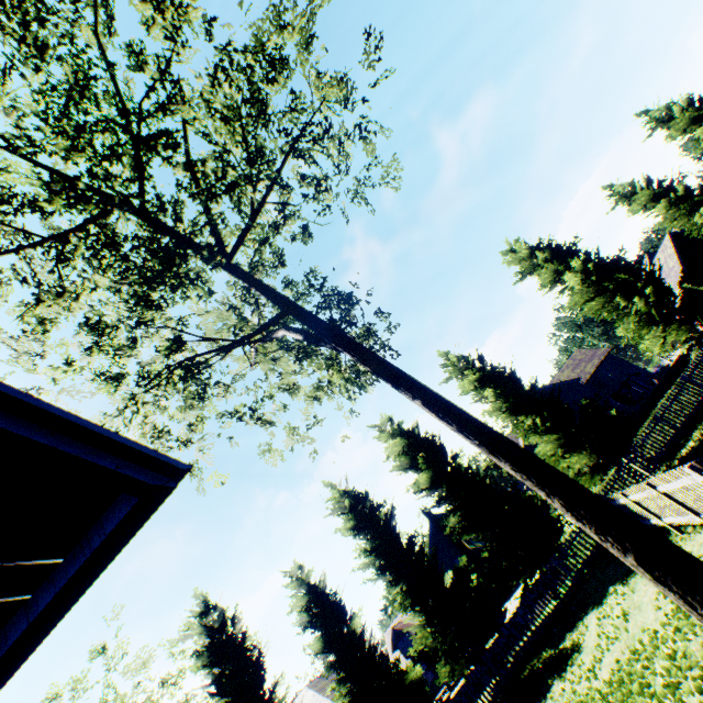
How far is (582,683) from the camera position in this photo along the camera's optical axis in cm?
832

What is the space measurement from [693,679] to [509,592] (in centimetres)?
4104

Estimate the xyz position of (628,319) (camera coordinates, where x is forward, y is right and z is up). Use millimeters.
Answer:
(20500, 16176, 1890)

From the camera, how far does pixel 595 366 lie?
50438 mm

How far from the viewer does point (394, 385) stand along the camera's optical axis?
9062 millimetres

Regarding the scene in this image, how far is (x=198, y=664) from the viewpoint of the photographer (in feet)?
63.1

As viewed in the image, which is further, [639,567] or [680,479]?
[680,479]

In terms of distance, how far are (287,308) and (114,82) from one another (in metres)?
8.15

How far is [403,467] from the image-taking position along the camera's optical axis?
20672 millimetres

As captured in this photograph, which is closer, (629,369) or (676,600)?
(676,600)

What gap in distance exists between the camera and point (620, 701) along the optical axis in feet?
20.4

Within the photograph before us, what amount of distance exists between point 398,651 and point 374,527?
33372 millimetres

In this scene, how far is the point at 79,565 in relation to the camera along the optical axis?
1.96 metres

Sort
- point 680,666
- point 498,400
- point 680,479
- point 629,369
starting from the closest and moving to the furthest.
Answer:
point 680,666
point 680,479
point 498,400
point 629,369

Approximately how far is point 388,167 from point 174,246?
8.13 meters

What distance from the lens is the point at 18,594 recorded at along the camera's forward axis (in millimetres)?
1934

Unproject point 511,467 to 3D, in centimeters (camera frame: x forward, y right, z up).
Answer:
(741, 337, -244)

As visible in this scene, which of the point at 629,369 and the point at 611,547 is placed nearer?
the point at 611,547

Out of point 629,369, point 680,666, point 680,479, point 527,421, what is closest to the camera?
point 680,666

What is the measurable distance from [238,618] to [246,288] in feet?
65.0

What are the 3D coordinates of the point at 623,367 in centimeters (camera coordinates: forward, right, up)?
(4916, 3802, -223)

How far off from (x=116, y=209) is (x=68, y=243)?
5.65 feet

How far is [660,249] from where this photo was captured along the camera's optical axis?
3762cm
